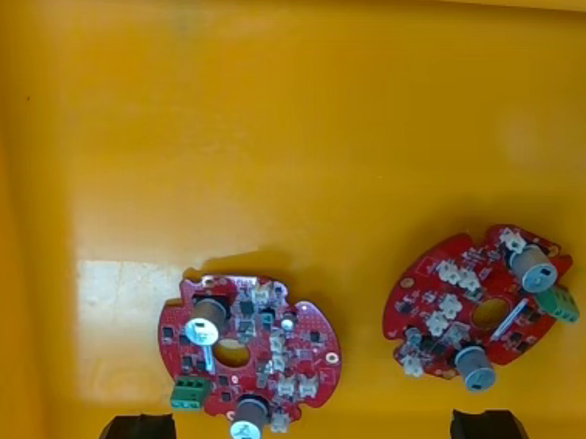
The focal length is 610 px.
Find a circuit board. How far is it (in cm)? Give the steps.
Position in the image: (258, 343)
Edge pixels: (160, 327), (339, 371)
Size in pixels = √((339 − 160)² + (371 − 327)²) = 184 px
True size ≈ 8.9 cm
Depth = focal length × true size ÷ size in pixels = 610 × 8.9 ÷ 184 = 29.5 cm
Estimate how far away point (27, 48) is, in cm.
24.3
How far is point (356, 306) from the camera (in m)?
0.296
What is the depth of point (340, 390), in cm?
31.7
